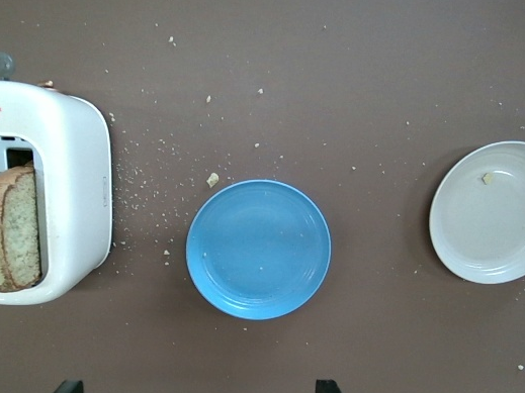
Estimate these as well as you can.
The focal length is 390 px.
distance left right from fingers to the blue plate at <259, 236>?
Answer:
0.056 meters right
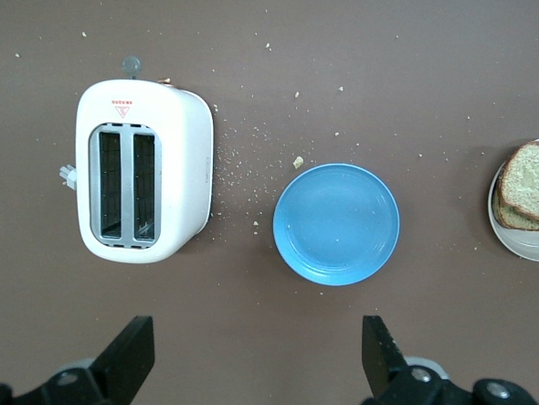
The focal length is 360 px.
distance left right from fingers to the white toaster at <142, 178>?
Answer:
0.164 meters left
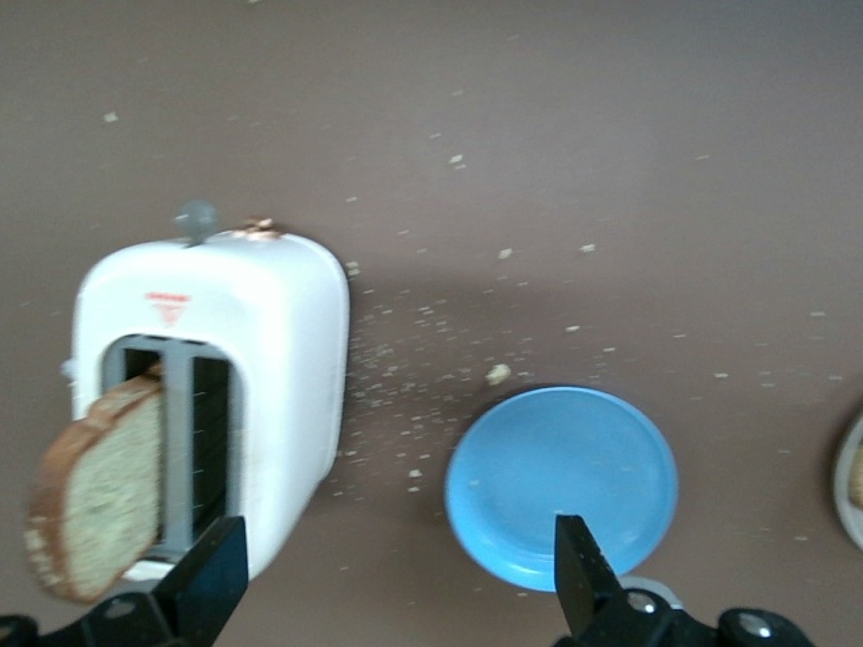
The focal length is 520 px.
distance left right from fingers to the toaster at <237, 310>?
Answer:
0.101 meters left
